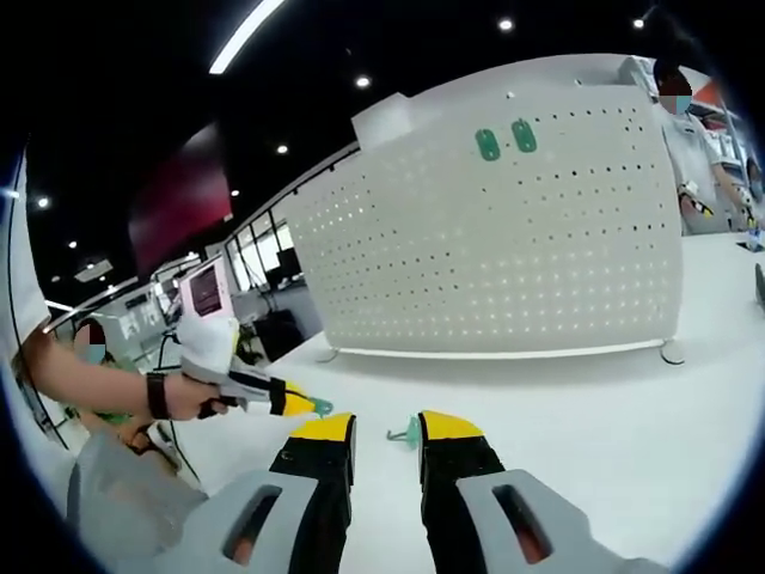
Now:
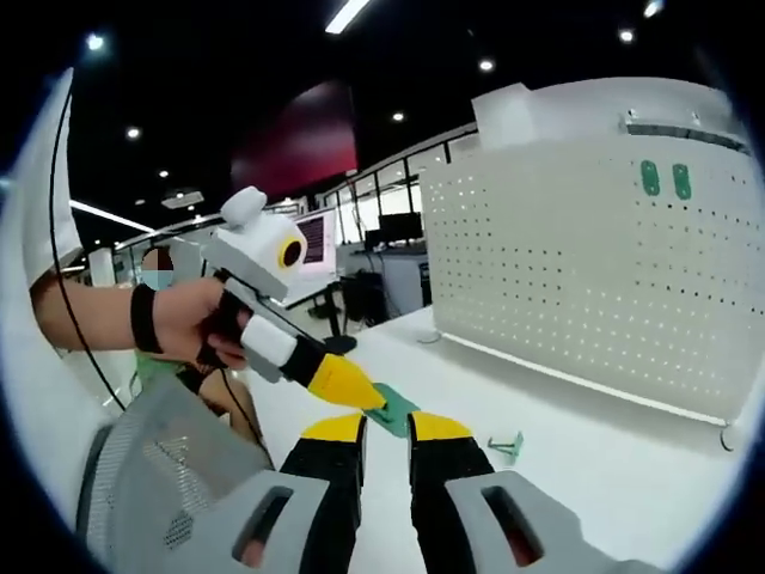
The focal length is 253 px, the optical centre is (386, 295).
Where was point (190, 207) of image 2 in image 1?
[101, 278]
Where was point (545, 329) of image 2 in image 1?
[426, 317]
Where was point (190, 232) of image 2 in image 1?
[106, 305]
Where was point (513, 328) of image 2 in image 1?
[397, 325]
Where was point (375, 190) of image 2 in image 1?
[272, 228]
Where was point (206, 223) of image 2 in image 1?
[119, 292]
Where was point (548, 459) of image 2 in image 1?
hidden
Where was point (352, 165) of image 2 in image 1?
[228, 209]
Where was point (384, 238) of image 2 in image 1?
[286, 274]
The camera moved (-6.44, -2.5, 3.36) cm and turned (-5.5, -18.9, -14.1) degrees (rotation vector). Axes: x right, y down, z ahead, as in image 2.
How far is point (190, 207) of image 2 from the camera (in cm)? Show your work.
In image 1: (101, 278)
Lens distortion: too large to triangulate
Depth ≈ 423.4 cm
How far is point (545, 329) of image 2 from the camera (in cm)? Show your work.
In image 1: (426, 317)
Lens distortion: too large to triangulate
Depth ≈ 35.3 cm
